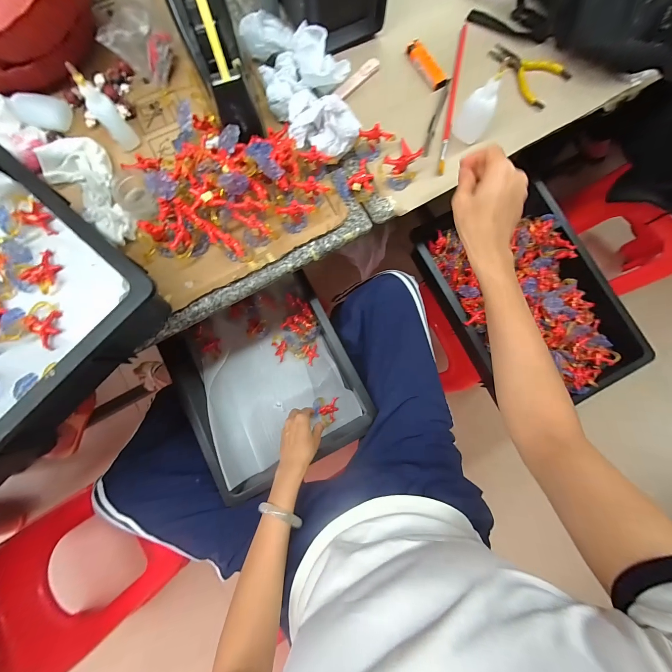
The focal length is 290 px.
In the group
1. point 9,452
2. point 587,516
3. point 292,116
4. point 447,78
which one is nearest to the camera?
point 587,516

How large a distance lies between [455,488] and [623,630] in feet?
0.968

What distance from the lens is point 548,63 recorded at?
0.453 metres

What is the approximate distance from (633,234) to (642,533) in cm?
149.9

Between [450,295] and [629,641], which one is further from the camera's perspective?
[450,295]

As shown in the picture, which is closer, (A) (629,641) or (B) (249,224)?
(A) (629,641)

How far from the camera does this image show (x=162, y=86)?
0.438 metres

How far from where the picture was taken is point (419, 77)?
46.1 centimetres

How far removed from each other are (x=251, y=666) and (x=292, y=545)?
12.1cm

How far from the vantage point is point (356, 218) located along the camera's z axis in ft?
1.386

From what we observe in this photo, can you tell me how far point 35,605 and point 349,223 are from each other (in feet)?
3.450

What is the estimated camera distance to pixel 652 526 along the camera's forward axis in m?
0.207

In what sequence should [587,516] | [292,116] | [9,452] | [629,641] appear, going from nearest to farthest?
1. [629,641]
2. [587,516]
3. [9,452]
4. [292,116]

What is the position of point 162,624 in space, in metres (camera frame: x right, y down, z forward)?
(-1.023, 1.695, 1.686)

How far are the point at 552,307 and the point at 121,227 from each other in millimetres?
704

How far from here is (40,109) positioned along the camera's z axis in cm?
41.1

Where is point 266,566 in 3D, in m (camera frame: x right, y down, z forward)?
(-0.088, 0.293, 0.364)

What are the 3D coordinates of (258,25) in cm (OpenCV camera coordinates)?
(-11.3, -44.9, 41.4)

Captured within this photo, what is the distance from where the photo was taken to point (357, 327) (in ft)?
1.852

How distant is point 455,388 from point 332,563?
52.9cm

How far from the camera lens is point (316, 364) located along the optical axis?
63.3 centimetres

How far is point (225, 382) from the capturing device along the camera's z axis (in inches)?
23.24
